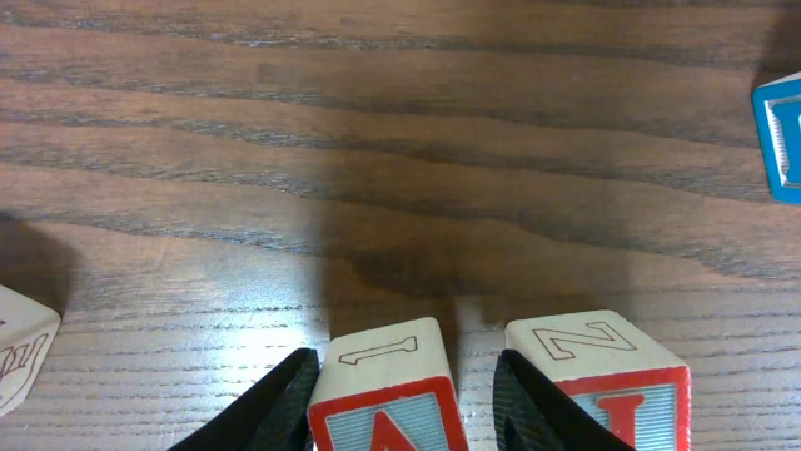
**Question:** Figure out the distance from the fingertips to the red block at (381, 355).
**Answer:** approx 7 mm

